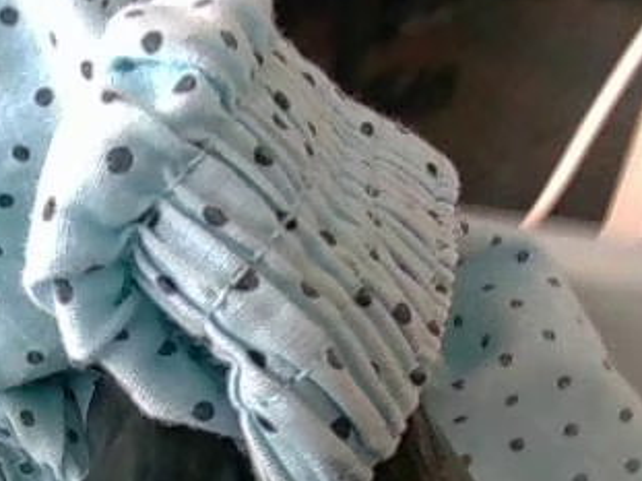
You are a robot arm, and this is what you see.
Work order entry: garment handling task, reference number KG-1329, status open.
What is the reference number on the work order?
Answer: KG-1329
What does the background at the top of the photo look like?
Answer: Dark and blurry
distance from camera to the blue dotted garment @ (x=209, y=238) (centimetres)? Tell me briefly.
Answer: Looks like 6.2 centimeters.
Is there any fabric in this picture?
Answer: Yes, there is fabric in the picture.
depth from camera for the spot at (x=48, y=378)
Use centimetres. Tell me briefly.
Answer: Roughly 8.8 centimeters from the viewpoint.
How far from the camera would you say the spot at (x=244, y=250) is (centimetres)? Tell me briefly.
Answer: Approximately 6.3 centimeters.
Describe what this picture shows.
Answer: A close-up of light blue fabric with dark polka dots, bunched into gathered folds with visible stitching, against a dark, blurry background.
